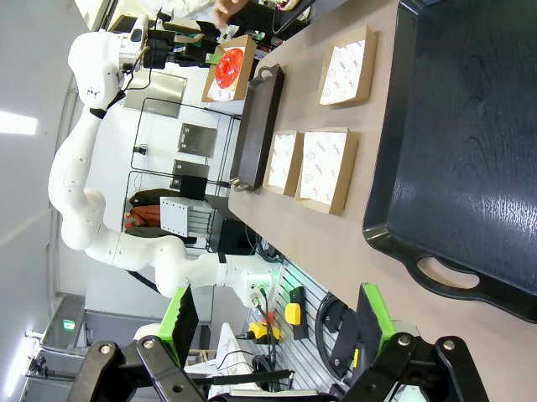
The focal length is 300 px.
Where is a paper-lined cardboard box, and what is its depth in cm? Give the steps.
Pixel: (291, 148)
Endpoints: (278, 194), (290, 131)
Apparent size = sqrt((290 - 278)^2 + (194 - 131)^2) = 64 px
Real size ≈ 15.0 cm
Distance from the camera = focal length * real size / apparent size = 300 * 15.0 / 64 = 70.3 cm
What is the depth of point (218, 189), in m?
4.50
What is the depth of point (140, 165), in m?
4.03
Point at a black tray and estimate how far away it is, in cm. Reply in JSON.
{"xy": [260, 92], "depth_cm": 99.9}
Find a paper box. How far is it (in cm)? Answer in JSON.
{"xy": [349, 59], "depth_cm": 49.3}
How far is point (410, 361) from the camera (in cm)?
8.8
